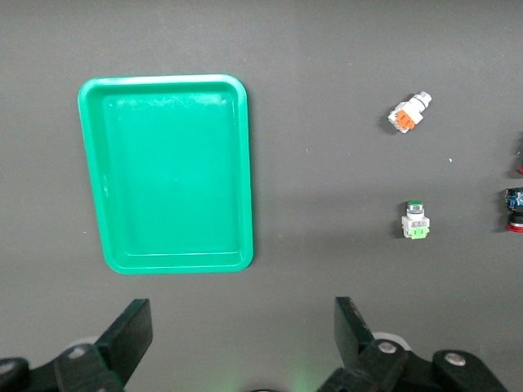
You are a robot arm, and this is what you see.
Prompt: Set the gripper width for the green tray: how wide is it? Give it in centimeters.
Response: My estimate is 26.6 centimeters.

